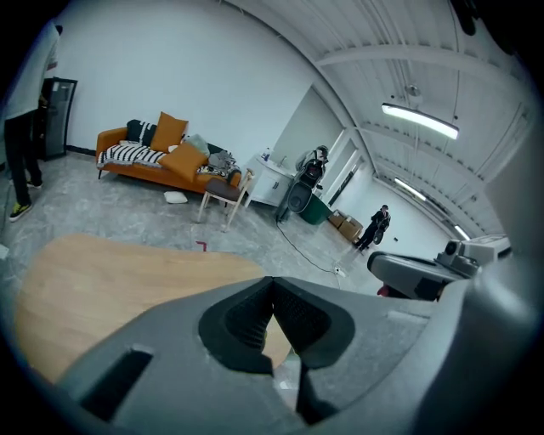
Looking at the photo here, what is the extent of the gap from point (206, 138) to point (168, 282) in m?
1.91

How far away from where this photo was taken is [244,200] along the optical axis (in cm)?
223.1

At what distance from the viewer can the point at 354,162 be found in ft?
11.26

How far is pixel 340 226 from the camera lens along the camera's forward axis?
4.13 meters

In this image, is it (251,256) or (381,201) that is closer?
(251,256)

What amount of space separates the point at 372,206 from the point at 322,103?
429.7 centimetres

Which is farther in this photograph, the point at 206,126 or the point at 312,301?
the point at 206,126

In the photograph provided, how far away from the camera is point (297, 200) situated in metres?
2.00

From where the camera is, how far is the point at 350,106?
6.624ft

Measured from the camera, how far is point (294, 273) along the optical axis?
1.34 metres

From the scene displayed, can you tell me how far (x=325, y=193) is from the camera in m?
3.92

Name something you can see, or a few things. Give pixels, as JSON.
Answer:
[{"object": "table", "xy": [111, 281]}]

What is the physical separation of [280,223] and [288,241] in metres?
0.44

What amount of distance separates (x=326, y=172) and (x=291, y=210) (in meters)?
2.00

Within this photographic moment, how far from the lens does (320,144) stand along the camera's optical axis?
2616 mm

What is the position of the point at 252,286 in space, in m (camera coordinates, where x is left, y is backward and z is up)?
(0.014, -0.089, -0.057)

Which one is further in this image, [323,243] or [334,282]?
[323,243]

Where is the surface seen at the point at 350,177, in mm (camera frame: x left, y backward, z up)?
(-2927, -4185, 1285)
